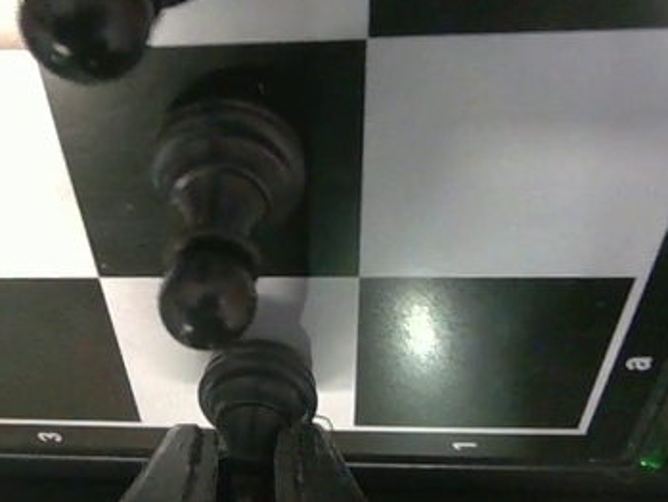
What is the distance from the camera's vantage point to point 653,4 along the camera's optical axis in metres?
0.067

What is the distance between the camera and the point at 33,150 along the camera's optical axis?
76 millimetres

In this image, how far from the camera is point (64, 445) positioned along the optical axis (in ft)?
0.385

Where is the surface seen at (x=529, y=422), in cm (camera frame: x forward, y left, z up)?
(11.2, -2.7, -2.4)

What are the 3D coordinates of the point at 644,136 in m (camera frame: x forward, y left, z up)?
(0.077, -0.030, 0.011)

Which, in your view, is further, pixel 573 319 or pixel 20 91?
pixel 573 319

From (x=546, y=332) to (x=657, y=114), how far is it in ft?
0.108

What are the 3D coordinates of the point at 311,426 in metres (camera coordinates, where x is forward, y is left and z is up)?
(0.091, 0.003, -0.021)

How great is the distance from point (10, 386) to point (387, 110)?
7.0cm

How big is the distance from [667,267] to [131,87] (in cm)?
6.3

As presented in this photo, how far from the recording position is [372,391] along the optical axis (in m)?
0.107

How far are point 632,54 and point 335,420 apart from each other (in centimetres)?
6.5

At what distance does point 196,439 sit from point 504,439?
0.165 feet

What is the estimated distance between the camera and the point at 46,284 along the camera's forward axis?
91 millimetres

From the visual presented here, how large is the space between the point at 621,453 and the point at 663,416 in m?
0.010

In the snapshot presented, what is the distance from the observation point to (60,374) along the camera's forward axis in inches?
4.08

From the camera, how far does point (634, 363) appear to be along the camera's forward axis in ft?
0.337

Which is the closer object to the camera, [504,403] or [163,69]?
[163,69]

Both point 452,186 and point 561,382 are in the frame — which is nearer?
point 452,186

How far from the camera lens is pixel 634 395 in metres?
0.107

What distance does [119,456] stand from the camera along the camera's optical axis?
12.1 centimetres
